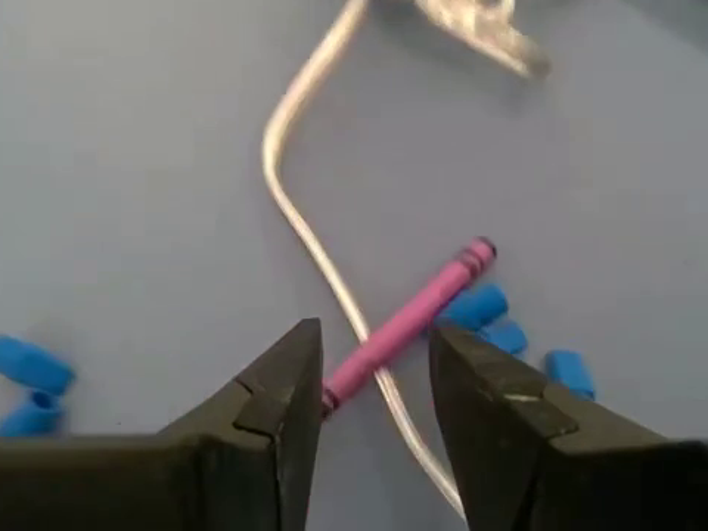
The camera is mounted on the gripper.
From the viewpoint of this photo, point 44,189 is 18 centimetres away.
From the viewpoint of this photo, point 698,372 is 14 centimetres away.
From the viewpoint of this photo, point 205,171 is 18 centimetres away.
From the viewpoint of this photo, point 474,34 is 17 centimetres away.
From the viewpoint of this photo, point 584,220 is 16 centimetres away.
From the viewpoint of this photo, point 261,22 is 21 centimetres away.
